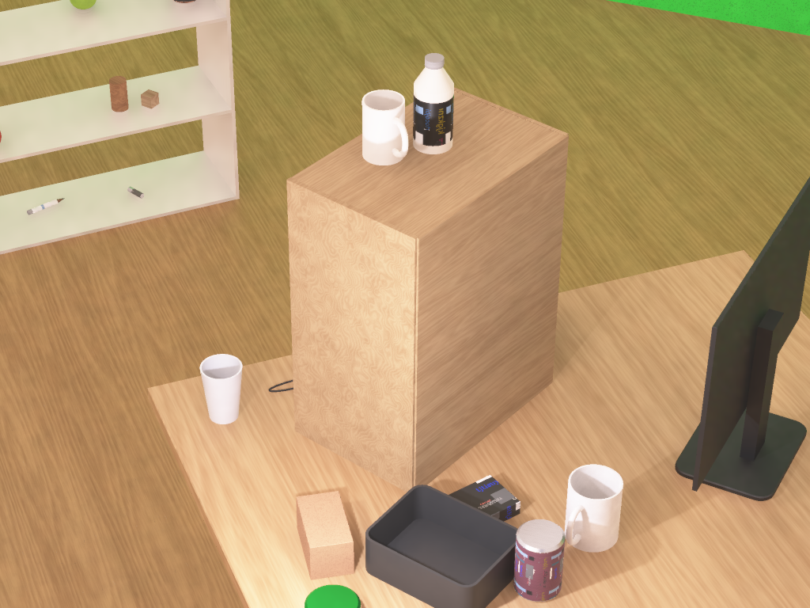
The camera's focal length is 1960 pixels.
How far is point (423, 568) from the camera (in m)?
2.956
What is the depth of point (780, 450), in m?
3.277
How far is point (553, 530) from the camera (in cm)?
296.9
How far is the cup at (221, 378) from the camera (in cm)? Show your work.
Real size ~ 11.8 cm
Edge pixels: (221, 354), (221, 423)
Size in pixels = 423 - 354 = 69 px
Depth = focal length * real size / size in pixels = 1960 * 11.8 / 69 = 335.2 cm
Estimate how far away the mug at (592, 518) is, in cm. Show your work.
Real size ~ 13.7 cm
Edge pixels: (590, 552), (597, 465)
Size in pixels = sqrt((597 - 590)**2 + (552 - 465)**2) = 87 px
Depth = focal length * real size / size in pixels = 1960 * 13.7 / 87 = 308.6 cm
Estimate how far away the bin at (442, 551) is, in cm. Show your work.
Real size ~ 22.6 cm
Edge pixels: (377, 520), (508, 583)
Size in pixels = sqrt((508 - 377)**2 + (583 - 520)**2) = 145 px
Depth = focal length * real size / size in pixels = 1960 * 22.6 / 145 = 305.5 cm
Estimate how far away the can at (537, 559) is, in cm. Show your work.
Real size ~ 7.2 cm
Edge pixels: (515, 559), (563, 561)
Size in pixels = sqrt((563 - 515)**2 + (561 - 559)**2) = 48 px
Depth = focal length * real size / size in pixels = 1960 * 7.2 / 48 = 294.0 cm
